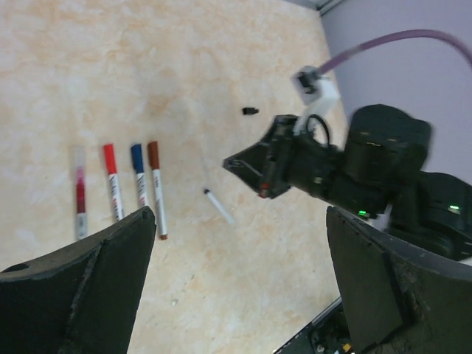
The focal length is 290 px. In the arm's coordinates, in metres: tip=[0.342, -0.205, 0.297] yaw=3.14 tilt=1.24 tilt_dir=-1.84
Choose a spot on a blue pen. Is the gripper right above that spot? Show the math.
Blue pen: pixel (136, 151)
Spot straight below the gripper: (110, 241)
Error right in the image ≈ 0.017 m
Error up in the image ≈ 0.121 m
Image right, in the arm's axes = (cos(yaw), sin(yaw)) = (cos(3.14), sin(3.14)) = (-1.000, 0.002)
Image up, in the arm's axes = (-sin(yaw), cos(yaw)) = (-0.002, -1.000)
Move = error right × image right + error up × image up = 0.017 × (-1.000, 0.002) + 0.121 × (-0.002, -1.000) = (-0.017, -0.121) m
Goal = tip + move = (0.342, -0.205) + (-0.017, -0.121) = (0.325, -0.326) m
Length of the move = √((-0.017)² + (-0.121)²) = 0.122 m
Lined up (within 0.02 m)? 0.122 ≥ 0.02, so no
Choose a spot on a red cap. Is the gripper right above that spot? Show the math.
Red cap: pixel (108, 151)
Spot straight below the gripper: (110, 241)
Error right in the image ≈ -0.019 m
Error up in the image ≈ 0.112 m
Image right, in the arm's axes = (cos(yaw), sin(yaw)) = (cos(3.14), sin(3.14)) = (-1.000, 0.002)
Image up, in the arm's axes = (-sin(yaw), cos(yaw)) = (-0.002, -1.000)
Move = error right × image right + error up × image up = -0.019 × (-1.000, 0.002) + 0.112 × (-0.002, -1.000) = (0.019, -0.112) m
Goal = tip + move = (0.342, -0.205) + (0.019, -0.112) = (0.361, -0.317) m
Length of the move = √(0.019² + (-0.112)²) = 0.114 m
Lined up (within 0.02 m)? 0.114 ≥ 0.02, so no
